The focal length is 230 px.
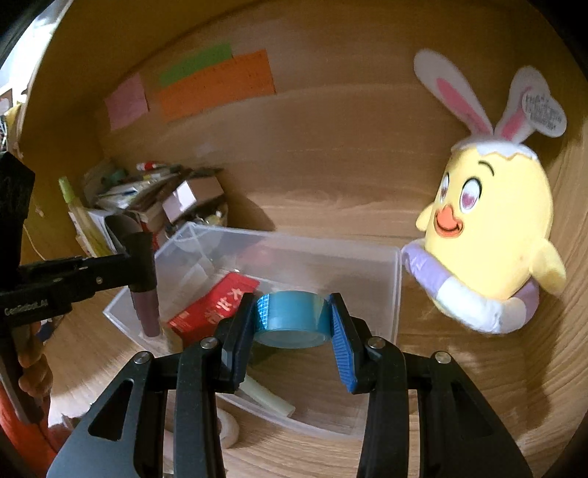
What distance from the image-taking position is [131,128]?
326 mm

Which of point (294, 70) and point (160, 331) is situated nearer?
point (160, 331)

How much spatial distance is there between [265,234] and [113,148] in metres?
0.456

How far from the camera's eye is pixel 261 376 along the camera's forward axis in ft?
0.615

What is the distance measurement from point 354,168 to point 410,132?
0.087 m

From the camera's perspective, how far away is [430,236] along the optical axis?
7.42 inches

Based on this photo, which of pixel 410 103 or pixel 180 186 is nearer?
pixel 410 103

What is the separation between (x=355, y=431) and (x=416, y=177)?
0.930 ft

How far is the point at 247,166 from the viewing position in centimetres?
31.7

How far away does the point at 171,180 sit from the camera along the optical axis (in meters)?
0.291

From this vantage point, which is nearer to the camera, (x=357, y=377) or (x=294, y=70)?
(x=357, y=377)

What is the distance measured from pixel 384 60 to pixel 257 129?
0.188 metres

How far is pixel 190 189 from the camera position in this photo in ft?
0.944

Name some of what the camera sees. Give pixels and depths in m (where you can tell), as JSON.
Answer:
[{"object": "red packet", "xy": [213, 309], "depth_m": 0.243}, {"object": "clear bin", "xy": [397, 290]}, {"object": "pale stick", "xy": [270, 398], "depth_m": 0.155}]

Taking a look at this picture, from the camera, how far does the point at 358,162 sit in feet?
0.866

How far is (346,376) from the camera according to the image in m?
0.071

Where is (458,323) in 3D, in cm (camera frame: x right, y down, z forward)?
(18.2, 8.5, 18.3)

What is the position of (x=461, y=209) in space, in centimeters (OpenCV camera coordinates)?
(14.0, -2.8, 14.5)
